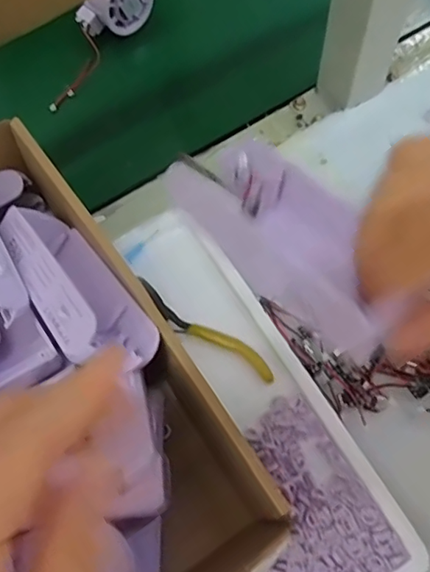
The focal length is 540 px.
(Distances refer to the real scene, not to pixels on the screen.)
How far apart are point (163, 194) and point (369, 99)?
19.3cm

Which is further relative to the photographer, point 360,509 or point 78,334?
point 360,509

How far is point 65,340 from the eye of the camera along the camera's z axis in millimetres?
242

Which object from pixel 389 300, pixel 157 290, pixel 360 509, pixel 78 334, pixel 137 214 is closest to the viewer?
pixel 389 300

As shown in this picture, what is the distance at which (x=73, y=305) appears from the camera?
0.244m

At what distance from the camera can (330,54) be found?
16.81 inches

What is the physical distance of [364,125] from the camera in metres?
0.443

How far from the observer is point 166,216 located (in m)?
0.396

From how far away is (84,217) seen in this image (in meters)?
0.295

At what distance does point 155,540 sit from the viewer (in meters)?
0.282

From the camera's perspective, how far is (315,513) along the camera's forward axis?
0.315 m

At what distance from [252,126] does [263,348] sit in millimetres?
204

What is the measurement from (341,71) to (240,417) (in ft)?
0.918

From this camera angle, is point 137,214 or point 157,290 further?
point 137,214

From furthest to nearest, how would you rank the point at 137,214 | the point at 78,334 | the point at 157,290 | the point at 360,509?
the point at 137,214 > the point at 157,290 > the point at 360,509 > the point at 78,334

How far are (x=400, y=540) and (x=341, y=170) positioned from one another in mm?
262

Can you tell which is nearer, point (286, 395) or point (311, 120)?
point (286, 395)

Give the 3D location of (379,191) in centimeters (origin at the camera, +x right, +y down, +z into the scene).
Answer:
(5.6, -3.2, 18.5)

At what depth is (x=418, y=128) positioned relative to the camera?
1.458 feet

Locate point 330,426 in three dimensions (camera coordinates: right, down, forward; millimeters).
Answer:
(70, 85, 333)

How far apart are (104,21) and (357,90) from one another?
24.5cm

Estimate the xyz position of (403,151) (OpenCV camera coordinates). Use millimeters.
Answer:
(66, -47, 189)

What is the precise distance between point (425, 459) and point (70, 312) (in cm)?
23.9
